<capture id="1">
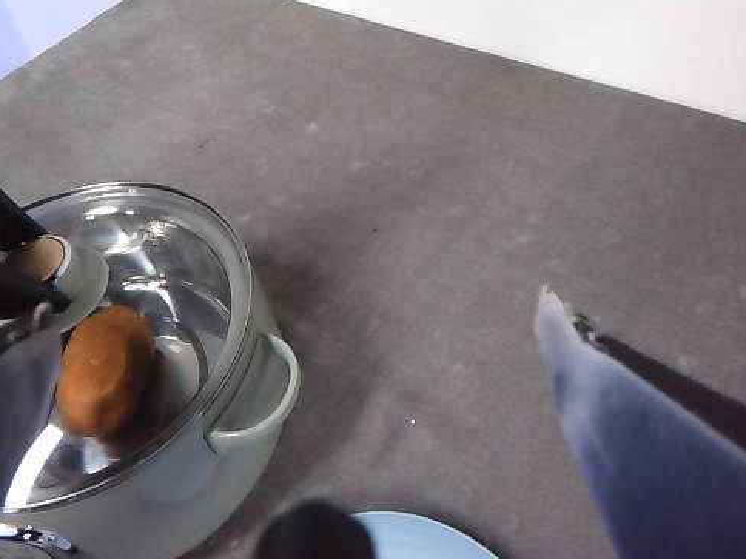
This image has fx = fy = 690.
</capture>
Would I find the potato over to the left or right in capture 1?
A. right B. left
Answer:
B
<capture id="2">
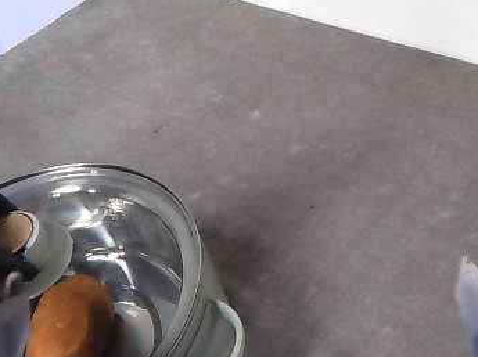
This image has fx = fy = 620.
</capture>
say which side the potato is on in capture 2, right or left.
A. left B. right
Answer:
A
